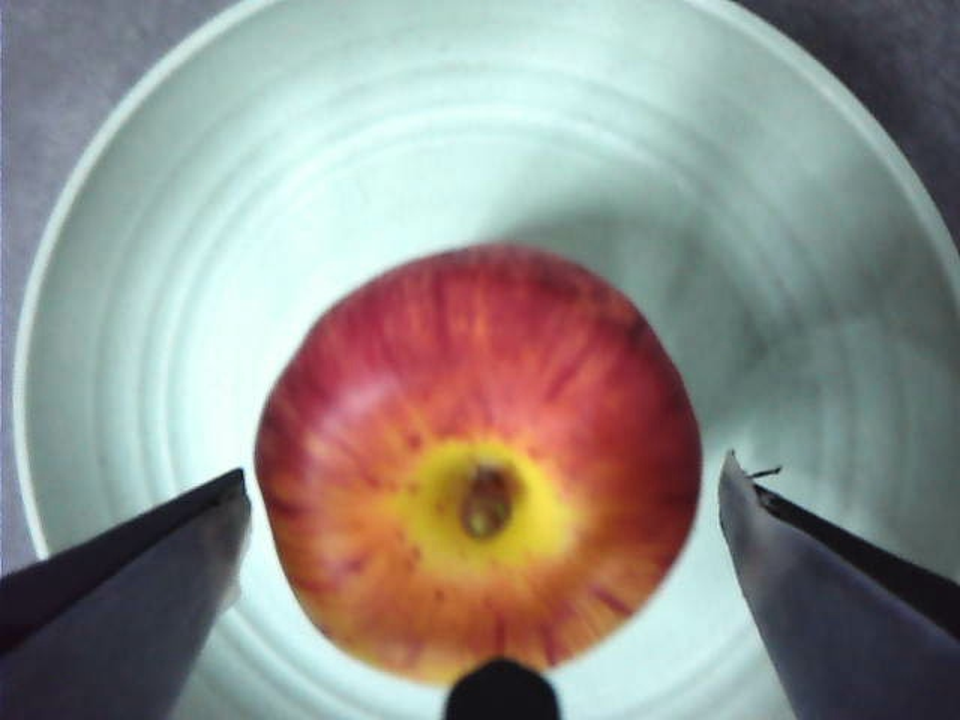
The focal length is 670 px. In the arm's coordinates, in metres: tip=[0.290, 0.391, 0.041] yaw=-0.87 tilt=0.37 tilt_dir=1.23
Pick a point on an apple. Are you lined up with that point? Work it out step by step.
Apple: pixel (476, 495)
Spot straight below the gripper: (491, 488)
Error right in the image ≈ 0.005 m (measured in the arm's xy plane; from this camera angle, the point appears left of the landing spot)
Error up in the image ≈ 0.009 m
Image right, in the arm's axes = (cos(yaw), sin(yaw)) = (cos(-0.87), sin(-0.87)) = (0.645, -0.764)
Image up, in the arm's axes = (-sin(yaw), cos(yaw)) = (0.764, 0.645)
Move = error right × image right + error up × image up = 0.005 × (0.645, -0.764) + 0.009 × (0.764, 0.645) = (0.010, 0.002) m
Target = tip + move = (0.290, 0.391) + (0.010, 0.002) = (0.300, 0.393) m
Distance to move = √(0.010² + 0.002²) = 0.010 m
Lined up (within 0.02 m)? 0.010 < 0.02, so yes
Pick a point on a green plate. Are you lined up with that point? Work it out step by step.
Green plate: pixel (182, 224)
Spot straight below the gripper: (491, 488)
Error right in the image ≈ -0.072 m
Error up in the image ≈ 0.054 m
Image right, in the arm's axes = (cos(yaw), sin(yaw)) = (cos(-0.87), sin(-0.87)) = (0.645, -0.764)
Image up, in the arm's axes = (-sin(yaw), cos(yaw)) = (0.764, 0.645)
Move = error right × image right + error up × image up = -0.072 × (0.645, -0.764) + 0.054 × (0.764, 0.645) = (-0.005, 0.090) m
Target = tip + move = (0.290, 0.391) + (-0.005, 0.090) = (0.285, 0.481) m
Distance to move = √((-0.005)² + 0.090²) = 0.090 m
Lined up (within 0.02 m)? 0.090 ≥ 0.02, so no
